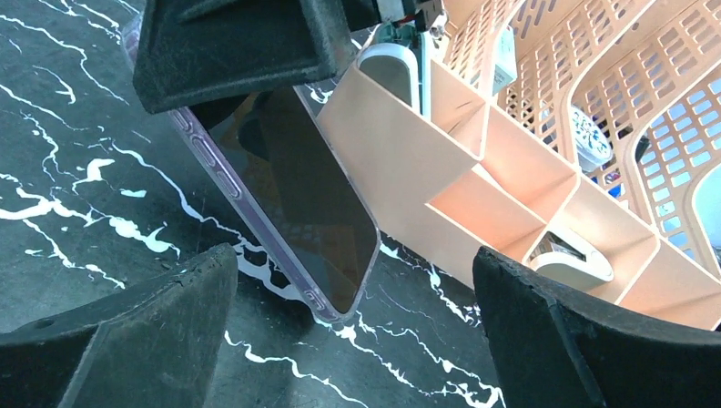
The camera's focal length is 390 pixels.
For the surface at (620, 190) versus the surface at (565, 331), closer to the camera is the surface at (565, 331).
The distance between the lens and the surface at (304, 1) is 0.088 m.
The surface at (196, 173) has a depth from the camera of 0.219 m.
In this image, the depth of the surface at (478, 380) is roughly 0.245 m.
The estimated depth of the surface at (638, 270) from the camera is 0.273 m.
In camera coordinates, the surface at (490, 400) has a depth of 0.242 m.
